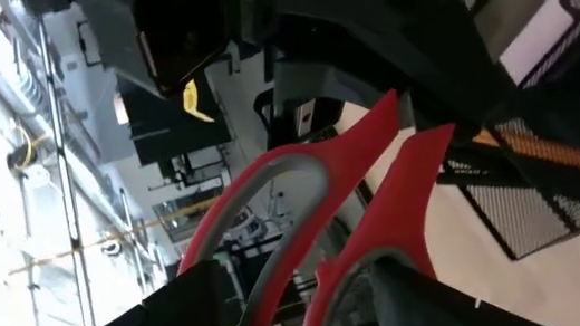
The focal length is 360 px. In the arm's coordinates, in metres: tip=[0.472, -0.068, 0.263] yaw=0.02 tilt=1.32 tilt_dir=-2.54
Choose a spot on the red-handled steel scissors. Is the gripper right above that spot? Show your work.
Red-handled steel scissors: at (387, 236)
Going straight down, the gripper lands at: (294, 268)
Offset right in the image ≈ 0.001 m
Offset up in the image ≈ 0.007 m
Image right, in the arm's axes = (cos(yaw), sin(yaw)) = (cos(0.02), sin(0.02)) = (1.000, 0.020)
Image up, in the arm's axes = (-sin(yaw), cos(yaw)) = (-0.020, 1.000)
Move = offset right · image right + offset up · image up = 0.001 · (1.000, 0.020) + 0.007 · (-0.020, 1.000) = (0.001, 0.007) m
New position = tip + move = (0.472, -0.068) + (0.001, 0.007) = (0.473, -0.061) m
Length of the move = √(0.001² + 0.007²) = 0.007 m
Lined up (within 0.02 m)? 0.007 < 0.02, so yes
